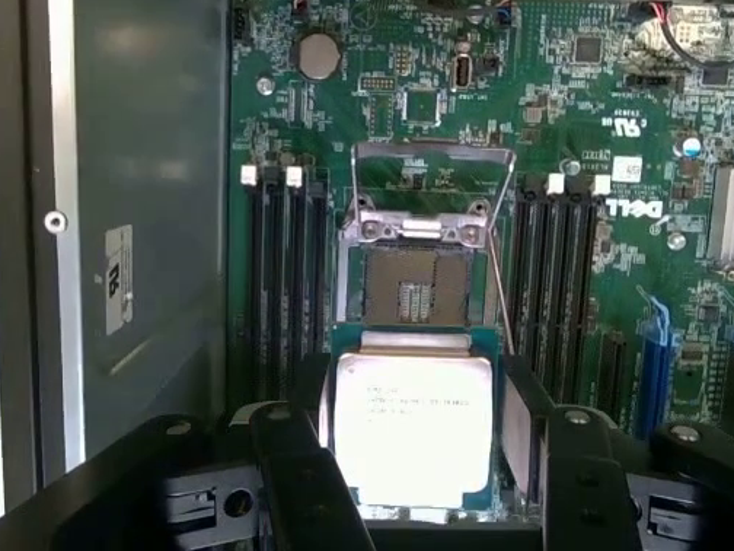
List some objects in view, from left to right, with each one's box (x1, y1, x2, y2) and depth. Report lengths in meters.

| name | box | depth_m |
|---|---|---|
| black memory slot | [245, 184, 268, 399] | 0.275 |
| black memory slot | [262, 168, 285, 399] | 0.267 |
| black memory slot | [285, 188, 307, 392] | 0.276 |
| black memory slot | [309, 182, 328, 353] | 0.265 |
| metal CPU socket | [363, 245, 470, 325] | 0.266 |
| black memory slot | [540, 200, 572, 399] | 0.265 |
| black memory slot | [561, 194, 597, 402] | 0.264 |
| black memory slot | [596, 332, 626, 423] | 0.269 |

